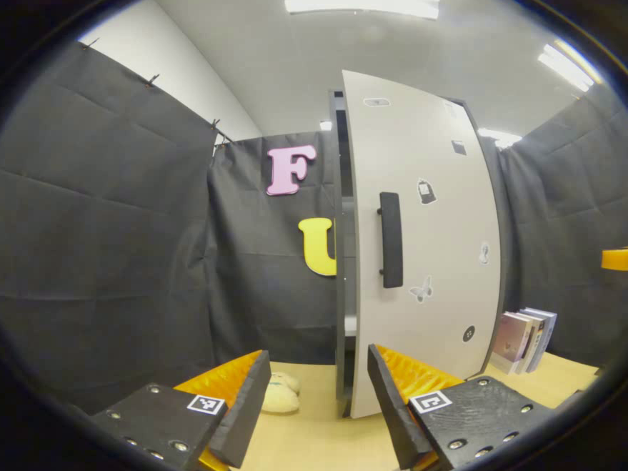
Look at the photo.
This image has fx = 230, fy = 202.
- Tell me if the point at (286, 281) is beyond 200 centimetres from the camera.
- no
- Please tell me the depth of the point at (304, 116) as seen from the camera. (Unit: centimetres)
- 278.5 centimetres
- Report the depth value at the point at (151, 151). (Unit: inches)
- 30.2 inches
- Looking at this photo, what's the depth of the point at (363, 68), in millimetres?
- 1787 millimetres
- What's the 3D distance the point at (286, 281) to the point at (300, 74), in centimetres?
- 246.6 centimetres
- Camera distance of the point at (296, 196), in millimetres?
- 1196 millimetres
